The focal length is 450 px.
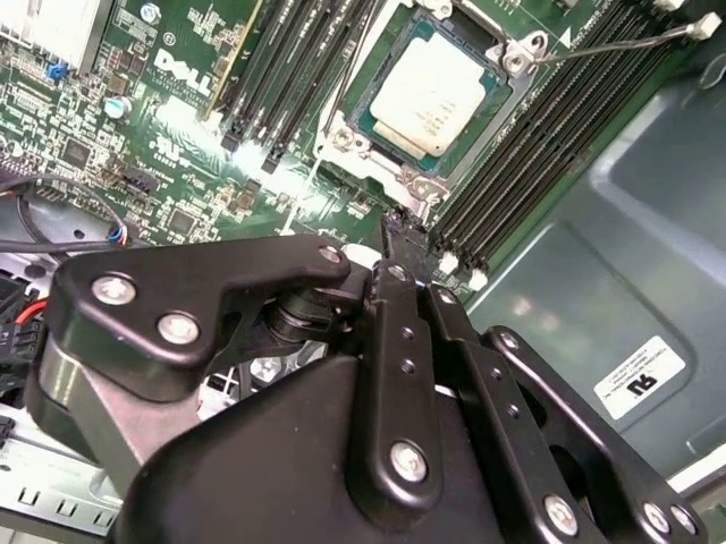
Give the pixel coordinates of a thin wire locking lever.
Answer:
[613, 47]

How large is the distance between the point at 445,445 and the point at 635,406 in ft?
0.350

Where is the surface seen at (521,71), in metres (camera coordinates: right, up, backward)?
(0.072, 0.090, -0.202)

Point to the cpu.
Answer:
(429,99)

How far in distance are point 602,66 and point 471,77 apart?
0.203 feet

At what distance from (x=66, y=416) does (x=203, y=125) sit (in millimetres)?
173

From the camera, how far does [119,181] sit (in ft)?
0.746

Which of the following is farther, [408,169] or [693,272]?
[408,169]

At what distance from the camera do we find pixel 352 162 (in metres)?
0.214

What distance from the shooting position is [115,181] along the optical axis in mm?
227

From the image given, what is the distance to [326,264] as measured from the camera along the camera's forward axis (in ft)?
0.358

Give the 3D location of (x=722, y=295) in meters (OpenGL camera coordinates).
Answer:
(0.117, -0.008, -0.144)

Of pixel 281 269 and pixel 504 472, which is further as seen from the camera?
pixel 281 269

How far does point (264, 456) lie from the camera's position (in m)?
0.061

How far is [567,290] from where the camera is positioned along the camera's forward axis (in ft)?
0.672

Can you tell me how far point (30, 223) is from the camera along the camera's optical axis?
23.1cm

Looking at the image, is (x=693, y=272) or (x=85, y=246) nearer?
(x=693, y=272)

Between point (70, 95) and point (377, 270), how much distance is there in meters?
0.182

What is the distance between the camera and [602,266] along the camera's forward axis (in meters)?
0.193
